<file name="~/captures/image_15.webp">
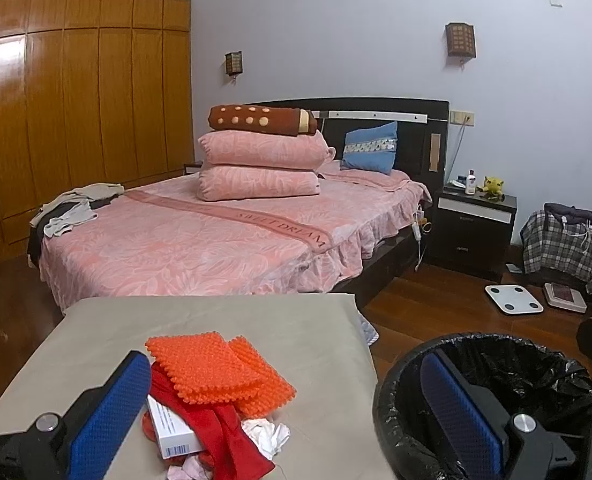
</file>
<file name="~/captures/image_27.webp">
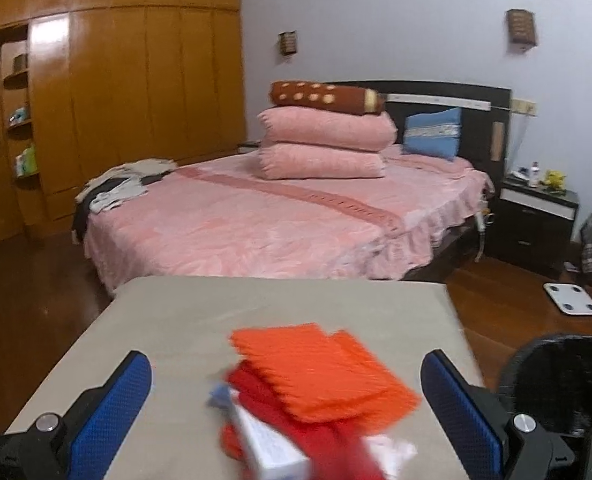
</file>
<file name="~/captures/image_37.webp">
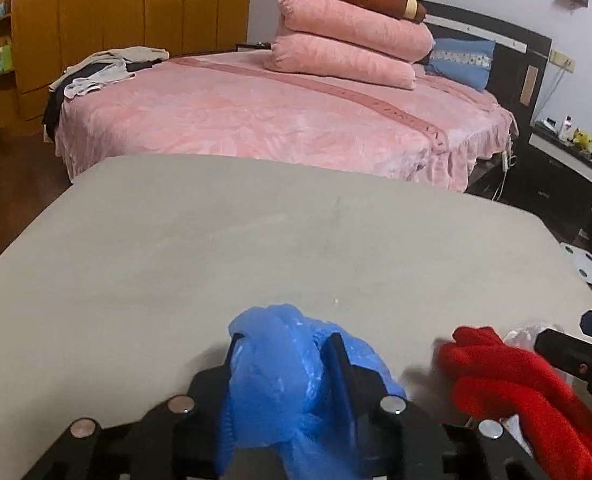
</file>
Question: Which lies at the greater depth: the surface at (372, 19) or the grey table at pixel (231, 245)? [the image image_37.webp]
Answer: the surface at (372, 19)

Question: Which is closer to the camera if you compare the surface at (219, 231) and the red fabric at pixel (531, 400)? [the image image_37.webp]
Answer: the red fabric at pixel (531, 400)

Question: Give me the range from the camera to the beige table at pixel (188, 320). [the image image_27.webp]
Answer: 47 centimeters

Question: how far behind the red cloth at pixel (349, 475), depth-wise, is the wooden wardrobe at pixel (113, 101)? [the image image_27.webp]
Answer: 238 centimeters

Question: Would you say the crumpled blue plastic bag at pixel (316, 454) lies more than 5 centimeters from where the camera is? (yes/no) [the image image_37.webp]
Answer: yes

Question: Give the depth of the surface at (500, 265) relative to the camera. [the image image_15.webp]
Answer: 168 centimeters

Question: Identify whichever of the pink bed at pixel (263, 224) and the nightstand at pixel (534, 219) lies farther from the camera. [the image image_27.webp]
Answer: the nightstand

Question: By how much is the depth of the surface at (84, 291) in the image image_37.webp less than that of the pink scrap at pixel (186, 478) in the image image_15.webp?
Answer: 6 centimeters

